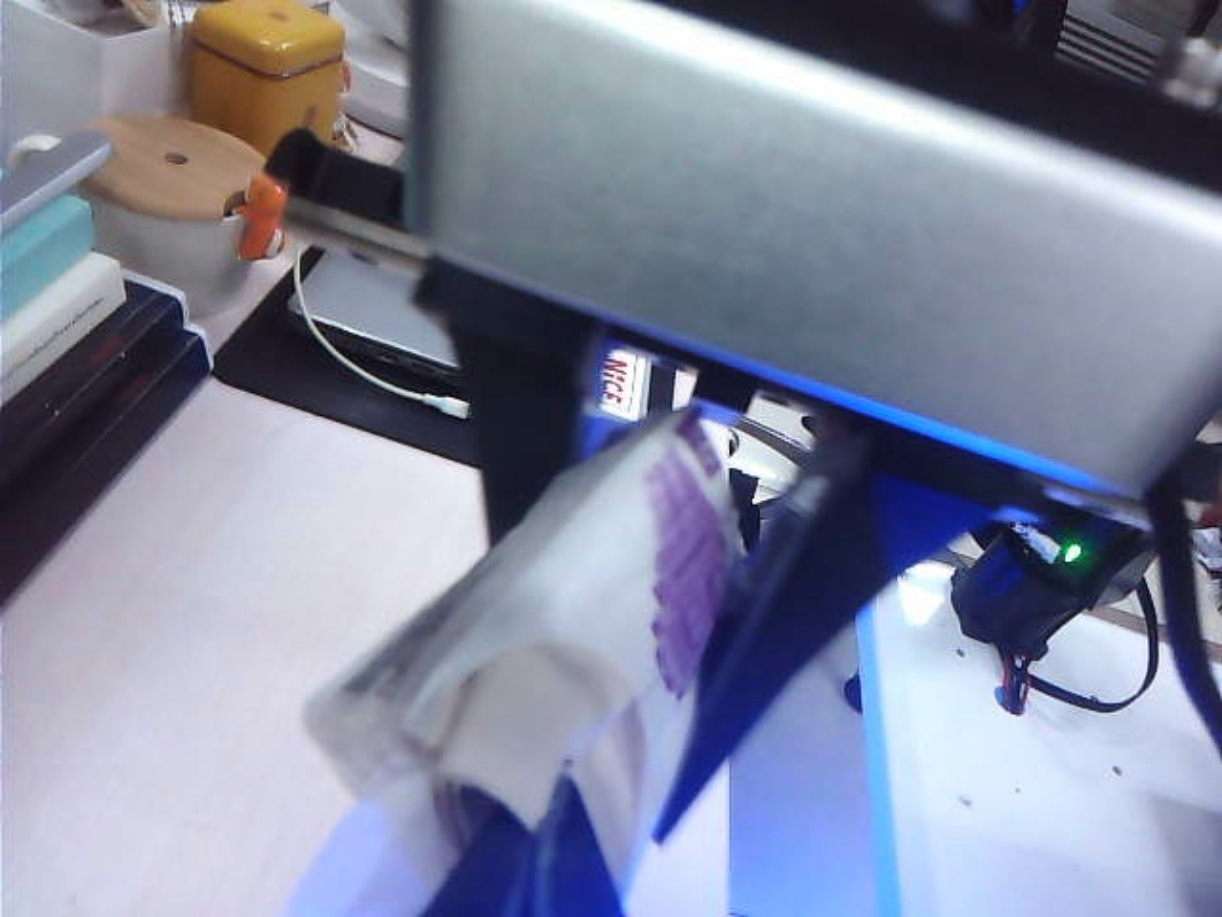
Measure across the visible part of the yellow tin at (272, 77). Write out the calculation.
Physical size ≈ 9.2 cm
Edges: (189, 77), (342, 77)
Size in pixels = 342 - 189 = 153 px
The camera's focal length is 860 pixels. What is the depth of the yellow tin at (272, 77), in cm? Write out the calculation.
Depth = focal length × physical size / size in pixels = 860 × 9.2 / 153 = 51.7 cm
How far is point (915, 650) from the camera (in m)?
0.522
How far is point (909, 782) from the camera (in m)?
0.452
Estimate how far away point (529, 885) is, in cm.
8.0
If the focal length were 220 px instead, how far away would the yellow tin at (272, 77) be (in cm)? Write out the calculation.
Depth = focal length × physical size / size in pixels = 220 × 9.2 / 153 = 13.2 cm
